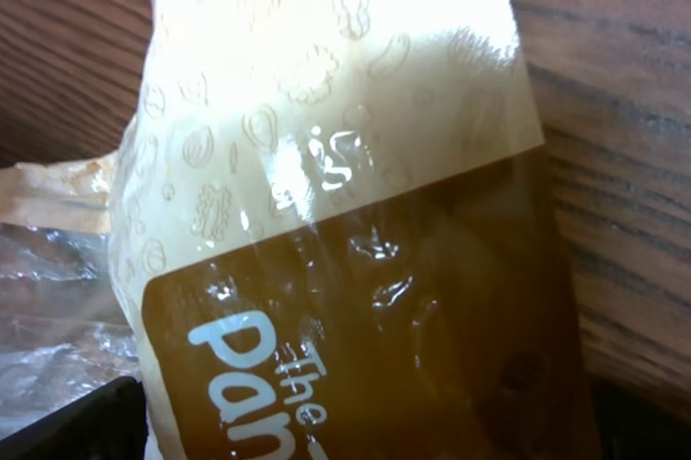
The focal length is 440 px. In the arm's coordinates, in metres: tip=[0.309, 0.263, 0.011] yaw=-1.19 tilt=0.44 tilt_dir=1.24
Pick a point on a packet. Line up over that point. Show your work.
Packet: at (340, 265)
Spot straight below the gripper: (375, 402)
Offset right in the image ≈ -0.003 m
Offset up in the image ≈ 0.032 m
Image right, in the arm's axes = (cos(yaw), sin(yaw)) = (cos(-1.19), sin(-1.19)) = (0.372, -0.928)
Image up, in the arm's axes = (-sin(yaw), cos(yaw)) = (0.928, 0.372)
Move = offset right × image right + offset up × image up = -0.003 × (0.372, -0.928) + 0.032 × (0.928, 0.372) = (0.029, 0.015) m
Goal = tip + move = (0.309, 0.263) + (0.029, 0.015) = (0.338, 0.278) m
Length of the move = √(0.029² + 0.015²) = 0.033 m
Lined up before the move (within 0.02 m)? 0.033 ≥ 0.02, so no
